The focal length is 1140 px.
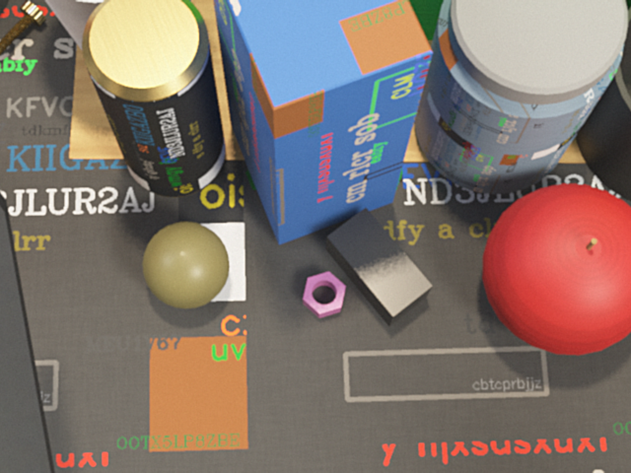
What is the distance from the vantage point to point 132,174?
1.917ft

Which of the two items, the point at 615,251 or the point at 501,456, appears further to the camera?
the point at 501,456

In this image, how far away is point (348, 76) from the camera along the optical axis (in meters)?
0.419

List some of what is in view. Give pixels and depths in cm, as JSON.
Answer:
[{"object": "nut", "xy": [325, 281], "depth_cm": 57.4}, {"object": "ball", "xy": [186, 265], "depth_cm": 54.0}, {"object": "can", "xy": [158, 91], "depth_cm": 46.7}, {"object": "bolt", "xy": [14, 33], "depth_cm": 60.8}]

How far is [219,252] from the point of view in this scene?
0.550 meters

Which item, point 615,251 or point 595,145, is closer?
point 615,251

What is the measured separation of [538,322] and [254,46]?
19.3 cm

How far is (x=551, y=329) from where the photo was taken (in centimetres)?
52.0

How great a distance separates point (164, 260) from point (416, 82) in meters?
0.164

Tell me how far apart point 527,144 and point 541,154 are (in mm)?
21

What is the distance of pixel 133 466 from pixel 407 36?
25.8 centimetres

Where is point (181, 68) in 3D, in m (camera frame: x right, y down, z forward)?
(-0.055, -0.069, 0.468)

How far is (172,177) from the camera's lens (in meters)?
0.559

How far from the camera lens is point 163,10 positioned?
0.475m

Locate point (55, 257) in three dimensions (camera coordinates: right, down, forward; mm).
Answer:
(-133, 11, 583)

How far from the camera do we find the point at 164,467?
55.4 centimetres

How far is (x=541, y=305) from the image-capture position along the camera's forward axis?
1.691 ft
